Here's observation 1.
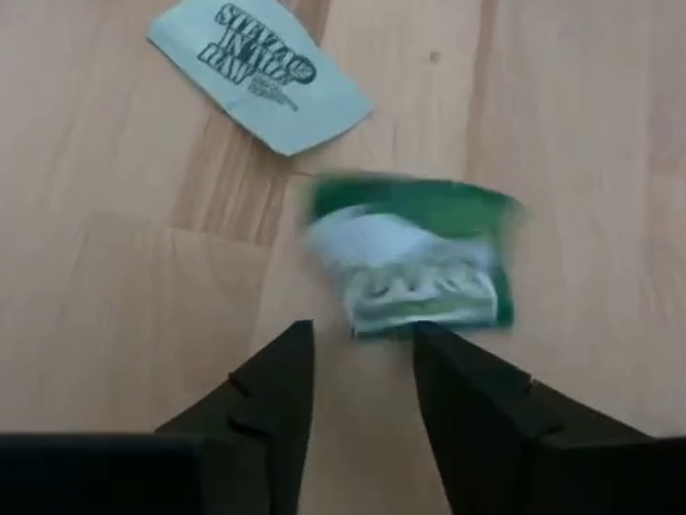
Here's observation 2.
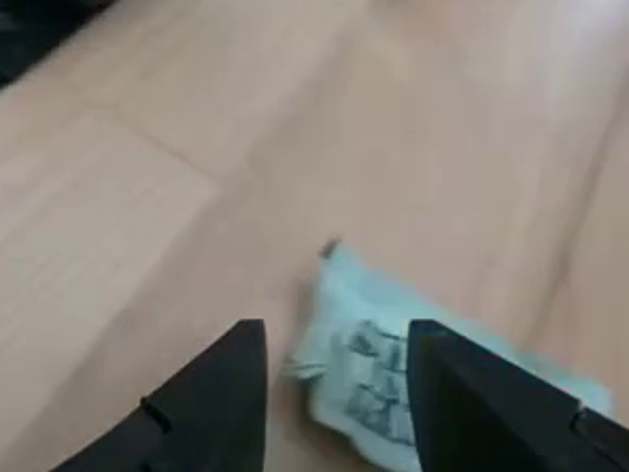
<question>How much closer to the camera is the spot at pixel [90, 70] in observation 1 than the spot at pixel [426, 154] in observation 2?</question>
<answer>2.8cm</answer>
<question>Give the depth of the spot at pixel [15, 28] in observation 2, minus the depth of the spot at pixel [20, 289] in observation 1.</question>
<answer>2.4cm</answer>
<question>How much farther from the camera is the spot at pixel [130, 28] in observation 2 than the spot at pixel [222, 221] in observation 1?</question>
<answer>2.7cm</answer>
